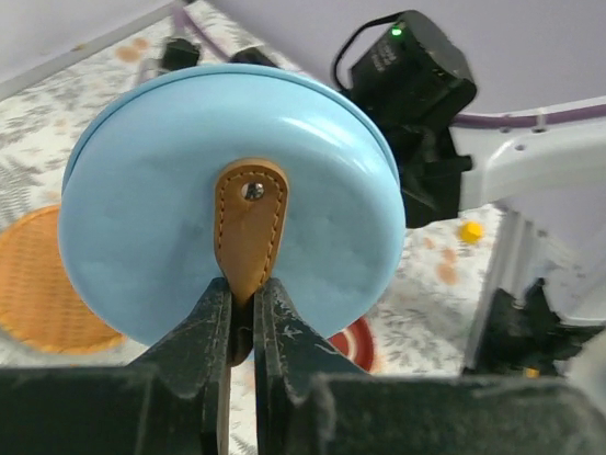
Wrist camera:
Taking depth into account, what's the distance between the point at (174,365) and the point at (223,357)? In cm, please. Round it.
about 1 cm

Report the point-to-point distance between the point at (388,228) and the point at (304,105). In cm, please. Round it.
about 4 cm

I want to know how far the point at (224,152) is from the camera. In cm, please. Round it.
about 12 cm

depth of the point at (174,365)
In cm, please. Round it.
about 8 cm

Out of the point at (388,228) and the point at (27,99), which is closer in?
the point at (388,228)

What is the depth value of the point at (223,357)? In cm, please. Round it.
about 8 cm

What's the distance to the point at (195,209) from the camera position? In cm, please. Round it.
about 13 cm

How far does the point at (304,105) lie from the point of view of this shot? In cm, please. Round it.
about 12 cm

